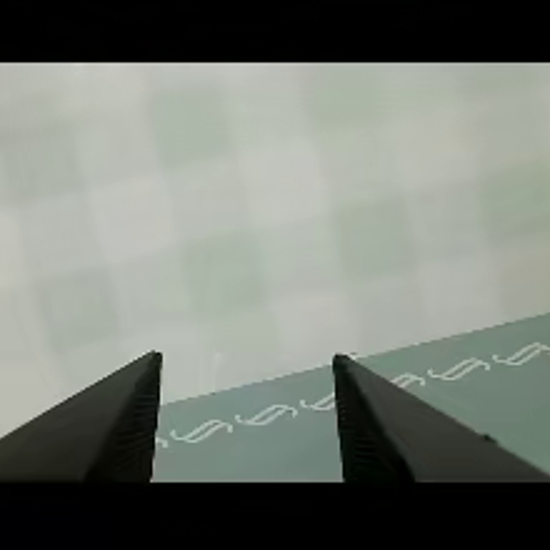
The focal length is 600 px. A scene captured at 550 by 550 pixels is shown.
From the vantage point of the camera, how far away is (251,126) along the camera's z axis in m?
0.300

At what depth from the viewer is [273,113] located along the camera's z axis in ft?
0.985

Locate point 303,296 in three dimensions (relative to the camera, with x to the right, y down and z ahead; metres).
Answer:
(0.015, 0.011, 0.306)

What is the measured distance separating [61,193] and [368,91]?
162mm

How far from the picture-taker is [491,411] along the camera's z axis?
12.38 inches

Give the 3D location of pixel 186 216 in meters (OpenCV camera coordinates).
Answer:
(-0.045, -0.030, 0.301)

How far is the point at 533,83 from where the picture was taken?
30.6cm

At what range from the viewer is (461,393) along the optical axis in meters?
0.313

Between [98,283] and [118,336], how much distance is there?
28 millimetres

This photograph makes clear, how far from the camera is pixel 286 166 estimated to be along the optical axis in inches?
11.89

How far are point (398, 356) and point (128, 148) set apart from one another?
0.565 ft

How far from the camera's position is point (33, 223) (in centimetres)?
29.7

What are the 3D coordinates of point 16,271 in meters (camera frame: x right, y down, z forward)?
(-0.130, -0.002, 0.298)

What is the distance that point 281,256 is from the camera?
0.999 feet

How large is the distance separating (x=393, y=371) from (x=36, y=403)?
0.603ft

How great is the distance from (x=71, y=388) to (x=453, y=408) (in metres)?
0.197

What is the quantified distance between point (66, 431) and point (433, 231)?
255 mm

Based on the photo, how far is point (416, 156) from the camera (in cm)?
30.5
